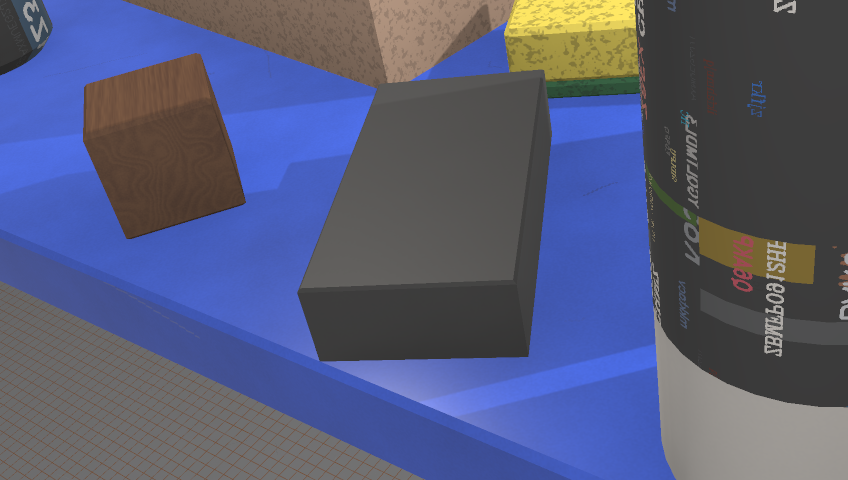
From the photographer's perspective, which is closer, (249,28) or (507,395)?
(507,395)

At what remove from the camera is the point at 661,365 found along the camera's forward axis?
0.196m

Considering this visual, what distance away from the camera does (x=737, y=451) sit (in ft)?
0.598

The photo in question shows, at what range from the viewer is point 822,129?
5.33 inches

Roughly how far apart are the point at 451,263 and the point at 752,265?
0.317ft

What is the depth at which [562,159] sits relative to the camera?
1.030 ft

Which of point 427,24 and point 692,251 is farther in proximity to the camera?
point 427,24

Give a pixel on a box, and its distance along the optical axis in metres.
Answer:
(435, 224), 0.255 metres

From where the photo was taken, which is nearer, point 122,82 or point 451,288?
point 451,288

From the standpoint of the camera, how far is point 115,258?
315 mm

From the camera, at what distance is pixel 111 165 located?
30.5cm

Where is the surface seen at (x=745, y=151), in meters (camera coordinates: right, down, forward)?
(0.046, -0.013, 0.144)

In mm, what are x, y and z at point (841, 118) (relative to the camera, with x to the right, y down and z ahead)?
(56, -16, 134)

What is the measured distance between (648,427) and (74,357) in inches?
63.89

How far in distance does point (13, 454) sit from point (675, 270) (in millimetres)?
1557

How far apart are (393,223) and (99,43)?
265 mm

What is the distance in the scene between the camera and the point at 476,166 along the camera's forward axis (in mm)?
273

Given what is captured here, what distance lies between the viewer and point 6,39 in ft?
1.456
